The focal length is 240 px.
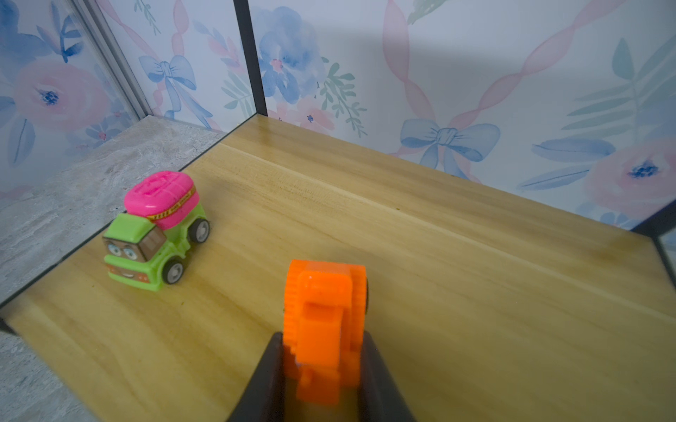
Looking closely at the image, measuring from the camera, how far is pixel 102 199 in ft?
1.307

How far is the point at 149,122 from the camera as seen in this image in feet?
1.809

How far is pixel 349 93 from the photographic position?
397 millimetres

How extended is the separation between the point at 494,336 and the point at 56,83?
0.736 m

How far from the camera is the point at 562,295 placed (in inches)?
4.61

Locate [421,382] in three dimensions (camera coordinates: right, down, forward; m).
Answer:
(0.040, 0.064, 0.094)

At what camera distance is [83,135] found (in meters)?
0.514

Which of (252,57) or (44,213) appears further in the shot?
(44,213)

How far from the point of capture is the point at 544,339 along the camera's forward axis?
0.342ft

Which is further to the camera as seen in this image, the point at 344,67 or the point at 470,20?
the point at 344,67

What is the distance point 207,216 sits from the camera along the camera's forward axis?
14.7 centimetres

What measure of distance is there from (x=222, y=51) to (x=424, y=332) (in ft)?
1.666

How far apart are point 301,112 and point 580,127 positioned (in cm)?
41.3

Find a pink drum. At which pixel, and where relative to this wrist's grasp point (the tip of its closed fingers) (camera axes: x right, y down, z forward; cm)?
(163, 198), offset (-7.1, -5.6, 1.6)

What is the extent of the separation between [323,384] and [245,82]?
493 millimetres

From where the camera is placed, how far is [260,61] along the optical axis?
0.417 metres

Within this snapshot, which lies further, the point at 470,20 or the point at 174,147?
the point at 174,147

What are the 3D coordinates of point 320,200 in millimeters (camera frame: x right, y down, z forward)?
(0, -6, 156)

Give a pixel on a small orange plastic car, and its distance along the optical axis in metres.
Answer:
(324,303), 0.075 metres
